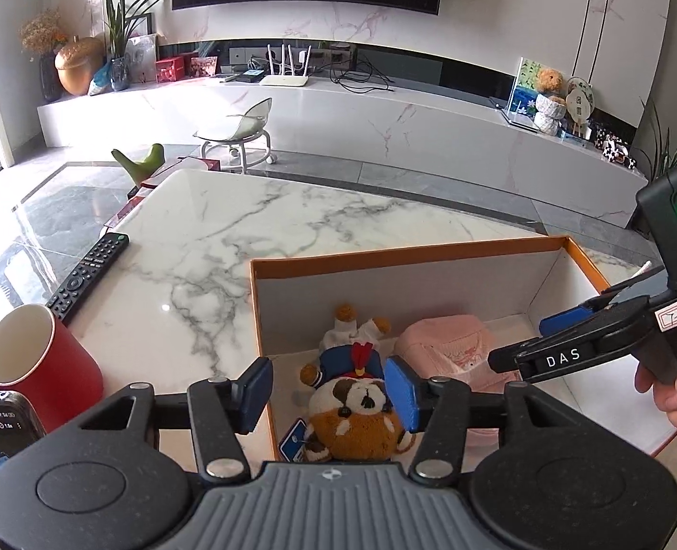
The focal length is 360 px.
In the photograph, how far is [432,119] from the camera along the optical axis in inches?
51.12

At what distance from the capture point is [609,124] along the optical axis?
1289mm

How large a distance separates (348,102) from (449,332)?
1262mm

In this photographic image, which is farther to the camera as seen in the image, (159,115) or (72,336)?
(159,115)

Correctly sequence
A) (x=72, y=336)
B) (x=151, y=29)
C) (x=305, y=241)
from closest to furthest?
(x=72, y=336), (x=305, y=241), (x=151, y=29)

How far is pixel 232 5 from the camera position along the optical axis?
126.2 centimetres

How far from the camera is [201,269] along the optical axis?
381 millimetres

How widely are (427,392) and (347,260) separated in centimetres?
14.7

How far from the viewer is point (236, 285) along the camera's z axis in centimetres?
36.8

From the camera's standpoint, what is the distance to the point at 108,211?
3.825 feet

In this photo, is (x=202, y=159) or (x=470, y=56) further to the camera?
(x=470, y=56)

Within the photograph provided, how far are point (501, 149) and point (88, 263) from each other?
146.9 centimetres

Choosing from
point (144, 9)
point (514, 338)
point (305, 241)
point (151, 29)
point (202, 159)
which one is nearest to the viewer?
point (514, 338)

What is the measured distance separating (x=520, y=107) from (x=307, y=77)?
979mm

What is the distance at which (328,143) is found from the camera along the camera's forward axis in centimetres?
145.2

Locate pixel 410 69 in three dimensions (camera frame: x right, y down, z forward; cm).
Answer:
(33.1, -93.9, 141.7)

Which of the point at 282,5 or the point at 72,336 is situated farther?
the point at 282,5

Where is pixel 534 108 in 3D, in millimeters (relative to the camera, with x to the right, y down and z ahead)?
(905, -767, 1335)

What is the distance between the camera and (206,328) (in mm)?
323

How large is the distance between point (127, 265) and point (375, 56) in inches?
58.15

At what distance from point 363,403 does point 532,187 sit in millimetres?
1526

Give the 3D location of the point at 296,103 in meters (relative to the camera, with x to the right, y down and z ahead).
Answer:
(-0.168, -0.708, 1.347)

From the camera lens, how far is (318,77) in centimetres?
142.0
